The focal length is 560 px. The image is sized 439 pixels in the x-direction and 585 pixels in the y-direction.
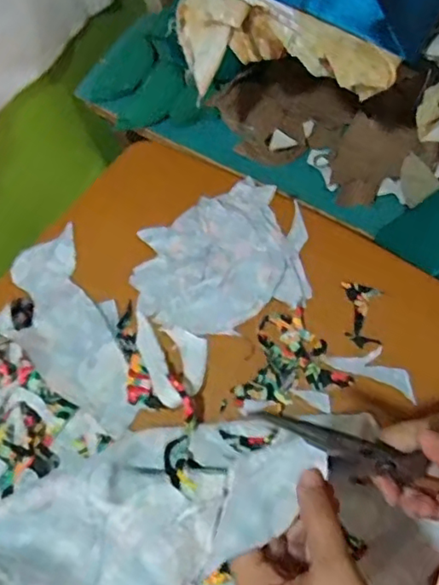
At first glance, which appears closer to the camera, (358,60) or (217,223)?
(358,60)

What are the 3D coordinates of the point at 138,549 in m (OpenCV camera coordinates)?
(-0.058, 0.190, 0.495)

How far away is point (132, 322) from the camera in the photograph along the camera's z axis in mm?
585

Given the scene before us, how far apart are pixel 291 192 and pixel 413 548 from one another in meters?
0.42

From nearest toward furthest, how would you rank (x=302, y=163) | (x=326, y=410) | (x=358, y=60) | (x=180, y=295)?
(x=358, y=60) → (x=326, y=410) → (x=180, y=295) → (x=302, y=163)

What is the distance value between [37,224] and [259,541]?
2.523ft

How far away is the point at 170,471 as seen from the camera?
50.7 cm

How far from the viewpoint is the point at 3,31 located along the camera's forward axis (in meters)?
0.74

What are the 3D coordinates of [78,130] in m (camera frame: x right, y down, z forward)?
(-0.239, -0.279, 0.961)

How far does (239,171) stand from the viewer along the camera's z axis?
0.76m

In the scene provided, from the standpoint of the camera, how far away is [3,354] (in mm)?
576

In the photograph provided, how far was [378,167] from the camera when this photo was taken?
716 millimetres

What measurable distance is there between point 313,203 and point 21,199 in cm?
48.9

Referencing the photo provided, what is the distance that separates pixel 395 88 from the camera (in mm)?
683

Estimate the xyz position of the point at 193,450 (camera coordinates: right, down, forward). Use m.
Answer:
(-0.019, 0.130, 0.527)

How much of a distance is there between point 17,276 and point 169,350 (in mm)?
184

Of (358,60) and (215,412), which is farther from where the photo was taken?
(215,412)

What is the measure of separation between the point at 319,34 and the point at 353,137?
270 mm

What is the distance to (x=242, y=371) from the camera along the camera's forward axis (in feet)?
1.81

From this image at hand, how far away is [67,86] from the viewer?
89.0 cm

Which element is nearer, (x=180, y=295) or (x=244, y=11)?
(x=244, y=11)

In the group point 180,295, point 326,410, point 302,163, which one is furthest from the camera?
point 302,163

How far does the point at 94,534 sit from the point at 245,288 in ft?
0.77
